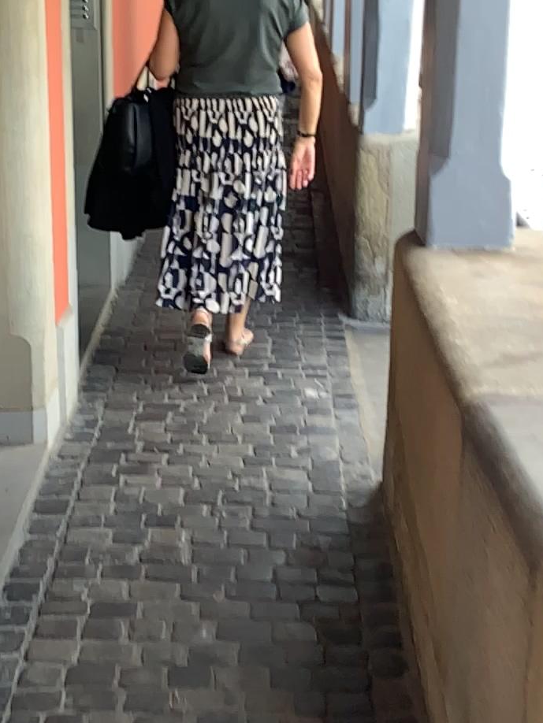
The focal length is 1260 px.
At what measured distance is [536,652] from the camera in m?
1.63

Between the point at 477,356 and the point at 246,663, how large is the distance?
2.82 feet

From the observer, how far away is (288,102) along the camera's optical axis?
4.26 m

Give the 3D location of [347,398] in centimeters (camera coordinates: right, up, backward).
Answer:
(25, -12, -417)

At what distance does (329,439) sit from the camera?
3839mm

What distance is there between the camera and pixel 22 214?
11.3 ft

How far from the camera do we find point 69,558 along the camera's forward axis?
3.10m

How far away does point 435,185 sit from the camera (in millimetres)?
3139

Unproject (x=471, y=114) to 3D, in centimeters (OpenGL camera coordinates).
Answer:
(49, 60, -304)

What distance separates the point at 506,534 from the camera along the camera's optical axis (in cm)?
183

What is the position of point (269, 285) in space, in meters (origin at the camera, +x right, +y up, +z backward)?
(0.00, 0.26, -4.38)

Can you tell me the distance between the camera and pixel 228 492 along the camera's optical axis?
347 cm

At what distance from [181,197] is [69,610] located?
1.81 meters

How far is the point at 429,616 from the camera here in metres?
2.39
